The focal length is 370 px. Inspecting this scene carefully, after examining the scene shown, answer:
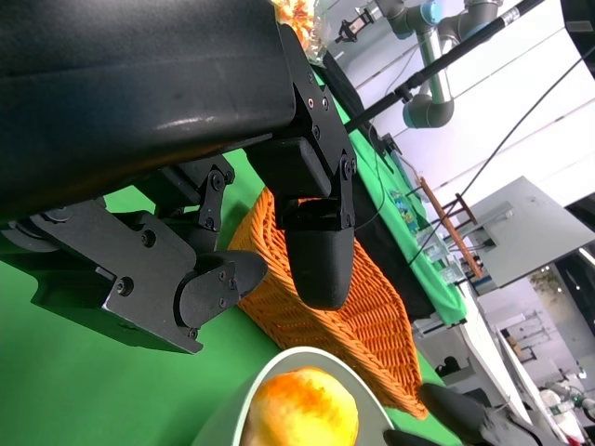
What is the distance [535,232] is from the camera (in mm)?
1359

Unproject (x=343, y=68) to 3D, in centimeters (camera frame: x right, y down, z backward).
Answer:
(18.5, -73.0, -169.7)

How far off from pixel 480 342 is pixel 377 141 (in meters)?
0.851

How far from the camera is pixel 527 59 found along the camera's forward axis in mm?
1732

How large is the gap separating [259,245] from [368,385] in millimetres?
183

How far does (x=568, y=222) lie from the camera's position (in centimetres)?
129.0

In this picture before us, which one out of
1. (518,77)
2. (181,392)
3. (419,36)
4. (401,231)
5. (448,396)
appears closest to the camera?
(448,396)

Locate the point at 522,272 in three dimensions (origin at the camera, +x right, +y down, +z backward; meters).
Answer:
(0.789, 0.177, -1.302)

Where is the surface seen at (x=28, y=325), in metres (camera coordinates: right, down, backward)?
(-0.156, 0.058, -0.203)

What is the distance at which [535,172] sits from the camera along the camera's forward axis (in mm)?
1913

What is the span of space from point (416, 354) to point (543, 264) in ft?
3.462

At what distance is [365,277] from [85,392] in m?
0.400

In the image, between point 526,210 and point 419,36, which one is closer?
point 419,36

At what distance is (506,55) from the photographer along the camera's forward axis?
5.672 ft

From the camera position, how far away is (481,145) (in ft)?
6.278

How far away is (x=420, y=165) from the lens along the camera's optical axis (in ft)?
6.516

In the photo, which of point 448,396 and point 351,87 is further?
point 351,87

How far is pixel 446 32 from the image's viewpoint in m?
1.477

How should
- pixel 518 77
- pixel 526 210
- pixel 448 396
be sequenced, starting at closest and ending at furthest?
1. pixel 448 396
2. pixel 526 210
3. pixel 518 77

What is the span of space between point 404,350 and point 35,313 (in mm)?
406

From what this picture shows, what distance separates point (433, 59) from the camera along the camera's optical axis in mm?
1290

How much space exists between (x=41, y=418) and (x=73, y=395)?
1.8cm

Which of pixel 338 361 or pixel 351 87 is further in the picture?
pixel 351 87
